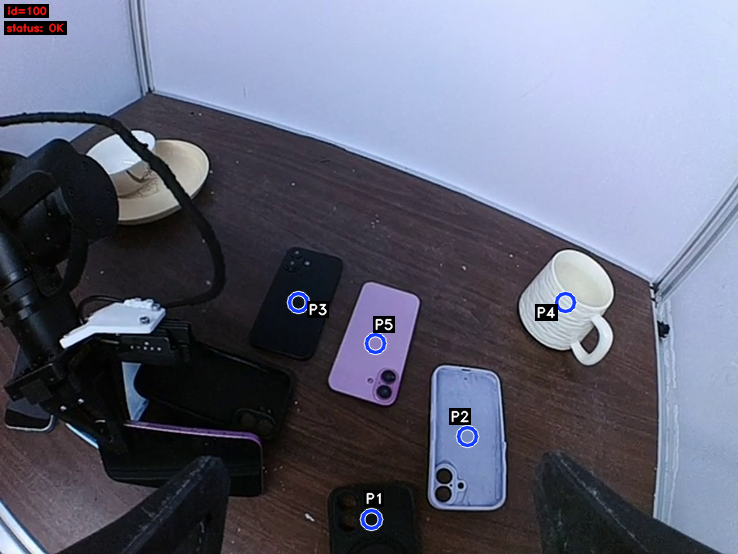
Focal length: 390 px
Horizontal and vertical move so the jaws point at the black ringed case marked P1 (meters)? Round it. Left 0.00m, down 0.22m.
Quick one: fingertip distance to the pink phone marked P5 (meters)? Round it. About 0.32m.
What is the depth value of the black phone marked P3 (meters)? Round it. About 0.43m.
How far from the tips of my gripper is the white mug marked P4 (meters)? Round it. About 0.37m.
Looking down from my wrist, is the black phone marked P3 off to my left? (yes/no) Yes.
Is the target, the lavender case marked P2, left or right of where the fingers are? Right.
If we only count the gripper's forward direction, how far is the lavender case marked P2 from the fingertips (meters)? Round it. About 0.20m.
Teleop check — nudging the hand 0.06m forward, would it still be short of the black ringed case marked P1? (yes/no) Yes.
